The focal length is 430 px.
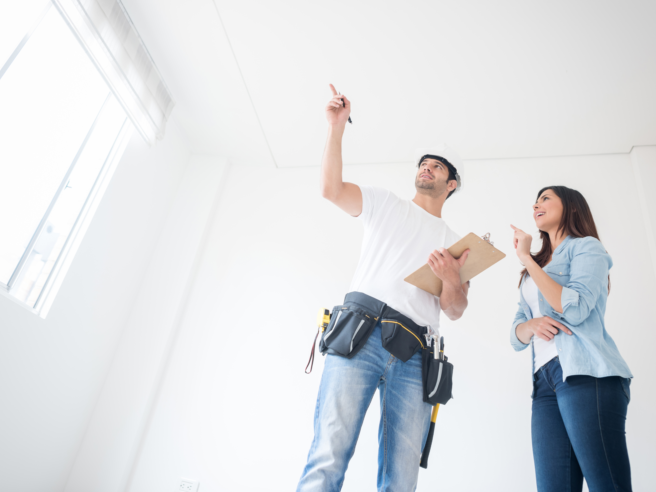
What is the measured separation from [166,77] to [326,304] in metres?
1.76

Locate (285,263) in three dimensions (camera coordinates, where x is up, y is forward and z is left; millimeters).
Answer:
(-116, 2879, 287)

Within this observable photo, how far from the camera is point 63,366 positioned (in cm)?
225

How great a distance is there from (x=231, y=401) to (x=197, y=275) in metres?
0.90

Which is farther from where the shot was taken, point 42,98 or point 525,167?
point 525,167

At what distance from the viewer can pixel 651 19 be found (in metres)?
1.98

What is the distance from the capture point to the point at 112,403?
2548 mm

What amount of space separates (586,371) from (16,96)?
8.06 feet

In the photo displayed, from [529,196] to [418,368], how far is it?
6.01 ft

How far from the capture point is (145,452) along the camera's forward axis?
247 centimetres

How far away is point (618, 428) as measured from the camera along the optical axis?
120 centimetres

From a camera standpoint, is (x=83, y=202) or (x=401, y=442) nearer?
(x=401, y=442)

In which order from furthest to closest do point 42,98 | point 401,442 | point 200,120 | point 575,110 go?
point 200,120, point 575,110, point 42,98, point 401,442

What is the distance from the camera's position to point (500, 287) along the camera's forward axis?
8.11ft

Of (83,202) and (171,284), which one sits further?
(171,284)

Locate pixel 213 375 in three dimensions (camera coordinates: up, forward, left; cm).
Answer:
(-79, 262, 70)

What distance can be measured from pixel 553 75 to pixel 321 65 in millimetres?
1251

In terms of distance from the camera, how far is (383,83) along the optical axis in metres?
2.48

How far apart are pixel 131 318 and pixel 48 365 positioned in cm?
66

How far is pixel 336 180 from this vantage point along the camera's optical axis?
137 cm

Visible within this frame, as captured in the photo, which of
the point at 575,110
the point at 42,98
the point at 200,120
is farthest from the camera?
the point at 200,120

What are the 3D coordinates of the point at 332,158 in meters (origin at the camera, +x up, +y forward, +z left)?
(0.28, 1.38, -0.01)

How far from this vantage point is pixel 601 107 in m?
2.42
